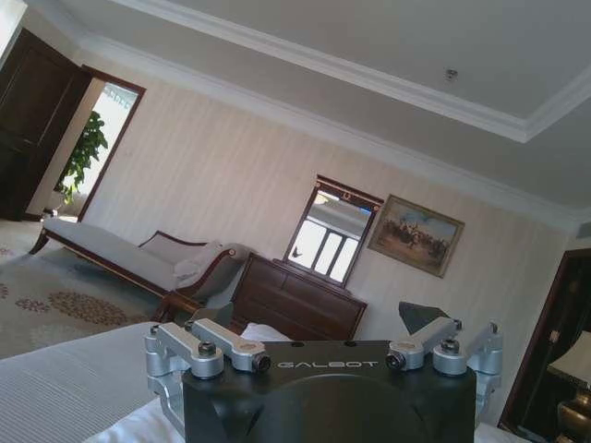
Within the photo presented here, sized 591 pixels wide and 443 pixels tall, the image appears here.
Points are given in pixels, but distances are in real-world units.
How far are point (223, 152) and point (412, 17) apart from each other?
2.451 metres

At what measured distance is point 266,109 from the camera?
13.328 ft

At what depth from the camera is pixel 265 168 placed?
398.4cm

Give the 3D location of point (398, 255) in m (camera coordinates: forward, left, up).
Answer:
(3.692, -1.032, -0.300)

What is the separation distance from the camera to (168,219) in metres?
4.037

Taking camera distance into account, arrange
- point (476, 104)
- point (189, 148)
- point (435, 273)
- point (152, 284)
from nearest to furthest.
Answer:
1. point (476, 104)
2. point (152, 284)
3. point (435, 273)
4. point (189, 148)

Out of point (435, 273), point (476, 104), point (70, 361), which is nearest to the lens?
point (70, 361)

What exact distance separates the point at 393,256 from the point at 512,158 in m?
1.371

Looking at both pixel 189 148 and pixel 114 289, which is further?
pixel 189 148

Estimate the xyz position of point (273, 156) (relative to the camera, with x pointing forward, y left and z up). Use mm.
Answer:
(3989, 251, 758)

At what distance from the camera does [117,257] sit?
130.47 inches

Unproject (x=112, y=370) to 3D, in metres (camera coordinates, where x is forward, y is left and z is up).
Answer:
(1.174, 0.600, -0.472)

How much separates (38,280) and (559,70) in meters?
3.909

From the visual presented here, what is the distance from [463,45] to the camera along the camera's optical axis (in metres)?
2.236

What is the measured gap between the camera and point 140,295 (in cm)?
362.1

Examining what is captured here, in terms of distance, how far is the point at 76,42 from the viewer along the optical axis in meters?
4.345

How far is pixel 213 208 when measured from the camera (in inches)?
157.21

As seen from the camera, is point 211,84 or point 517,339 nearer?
point 517,339

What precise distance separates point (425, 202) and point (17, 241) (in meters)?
4.145

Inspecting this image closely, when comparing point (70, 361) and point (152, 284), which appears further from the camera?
point (152, 284)

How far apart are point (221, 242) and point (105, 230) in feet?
4.375

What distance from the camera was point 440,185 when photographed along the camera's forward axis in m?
3.735

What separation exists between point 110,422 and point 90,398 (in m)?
0.105
